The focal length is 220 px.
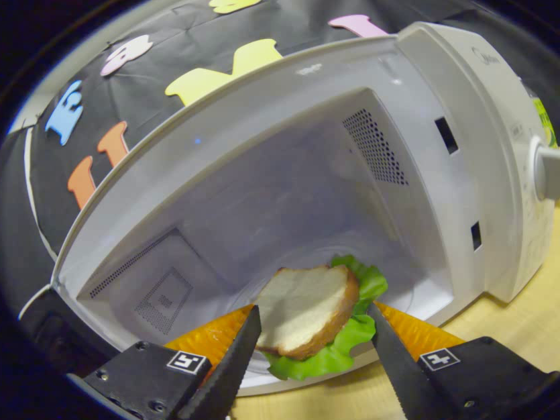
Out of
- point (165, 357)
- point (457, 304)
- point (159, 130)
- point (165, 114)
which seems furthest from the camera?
point (165, 114)

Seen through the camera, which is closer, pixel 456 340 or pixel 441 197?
pixel 456 340

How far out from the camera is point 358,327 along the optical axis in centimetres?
10.4

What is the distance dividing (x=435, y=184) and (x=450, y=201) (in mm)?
17

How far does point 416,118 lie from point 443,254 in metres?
0.100

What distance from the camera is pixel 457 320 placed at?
12.8 centimetres

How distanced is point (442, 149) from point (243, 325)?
15.8cm

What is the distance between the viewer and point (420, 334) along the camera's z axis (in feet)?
0.249

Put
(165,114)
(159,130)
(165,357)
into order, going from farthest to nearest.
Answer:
(165,114), (159,130), (165,357)

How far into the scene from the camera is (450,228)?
3.97 inches

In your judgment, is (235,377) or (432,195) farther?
(432,195)

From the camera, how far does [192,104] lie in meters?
0.079

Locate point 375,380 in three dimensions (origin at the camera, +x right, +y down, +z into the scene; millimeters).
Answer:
(86, 185, 126)

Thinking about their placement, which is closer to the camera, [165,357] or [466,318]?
[165,357]

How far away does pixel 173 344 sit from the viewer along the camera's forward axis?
0.079 metres

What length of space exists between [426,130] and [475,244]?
10.0 cm

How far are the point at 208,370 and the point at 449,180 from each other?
0.160 m

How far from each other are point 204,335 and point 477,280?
0.212 metres

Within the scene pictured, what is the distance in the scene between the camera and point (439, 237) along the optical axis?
0.344ft

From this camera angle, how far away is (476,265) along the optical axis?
4.29 inches

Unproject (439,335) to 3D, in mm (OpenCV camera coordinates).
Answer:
(81, 73, 70)

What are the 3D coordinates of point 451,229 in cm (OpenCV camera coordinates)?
(10.4, 1.2, 10.1)

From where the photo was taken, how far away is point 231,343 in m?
0.088
